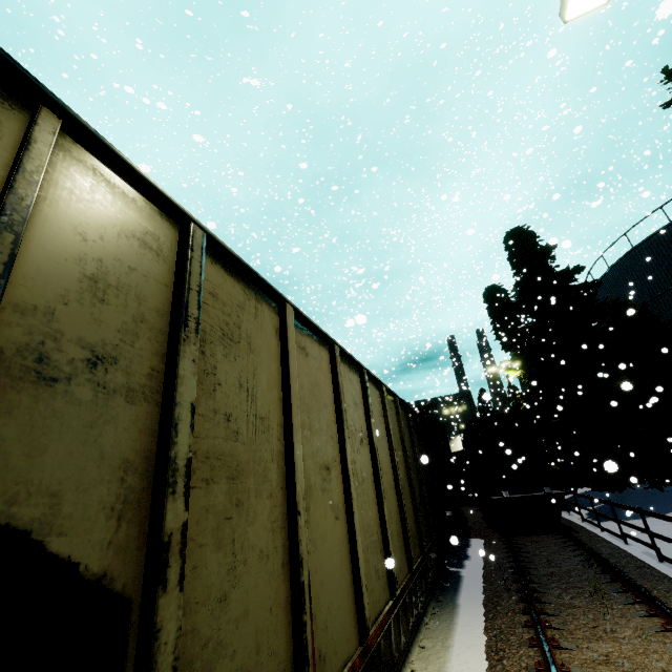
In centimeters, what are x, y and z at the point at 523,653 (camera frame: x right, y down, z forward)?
(296, 502, 531)

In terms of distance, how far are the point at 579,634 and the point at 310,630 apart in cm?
643

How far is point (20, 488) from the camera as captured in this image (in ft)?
3.42

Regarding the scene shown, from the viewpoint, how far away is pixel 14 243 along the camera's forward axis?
1153 millimetres

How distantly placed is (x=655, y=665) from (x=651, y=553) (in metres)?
7.53

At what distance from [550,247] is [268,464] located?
2398 cm

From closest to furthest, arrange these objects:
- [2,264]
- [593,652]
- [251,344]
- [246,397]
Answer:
[2,264], [246,397], [251,344], [593,652]

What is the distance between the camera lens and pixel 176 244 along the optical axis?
1.98 m

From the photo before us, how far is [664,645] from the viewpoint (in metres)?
5.12

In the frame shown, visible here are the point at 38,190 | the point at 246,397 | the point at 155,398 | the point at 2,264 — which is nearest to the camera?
the point at 2,264

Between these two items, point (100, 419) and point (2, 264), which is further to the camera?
point (100, 419)

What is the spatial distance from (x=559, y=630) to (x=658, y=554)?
6.04 metres

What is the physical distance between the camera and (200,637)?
1493 millimetres

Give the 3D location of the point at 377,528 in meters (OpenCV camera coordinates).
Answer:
(0.50, 2.34, 4.07)

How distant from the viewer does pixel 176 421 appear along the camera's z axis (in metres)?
1.56

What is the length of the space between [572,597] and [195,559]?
930 centimetres

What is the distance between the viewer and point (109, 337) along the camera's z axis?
4.73 ft

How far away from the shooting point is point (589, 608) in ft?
21.8

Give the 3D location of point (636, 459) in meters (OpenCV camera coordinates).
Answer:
(13.71, 5.62, 15.31)

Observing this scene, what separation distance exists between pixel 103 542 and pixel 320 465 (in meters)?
2.00

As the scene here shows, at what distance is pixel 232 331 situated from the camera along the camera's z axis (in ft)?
7.49

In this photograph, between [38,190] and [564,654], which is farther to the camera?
[564,654]

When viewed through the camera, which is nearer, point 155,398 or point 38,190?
point 38,190
